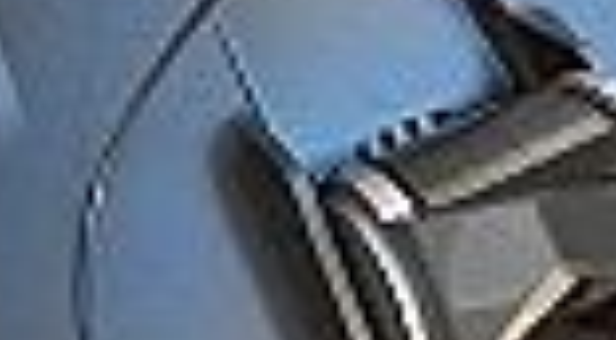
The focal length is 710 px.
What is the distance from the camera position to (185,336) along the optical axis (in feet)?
1.289

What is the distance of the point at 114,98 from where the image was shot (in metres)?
0.407

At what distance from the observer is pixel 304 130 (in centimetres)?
44.4

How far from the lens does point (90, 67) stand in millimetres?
406

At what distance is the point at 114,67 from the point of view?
16.09 inches
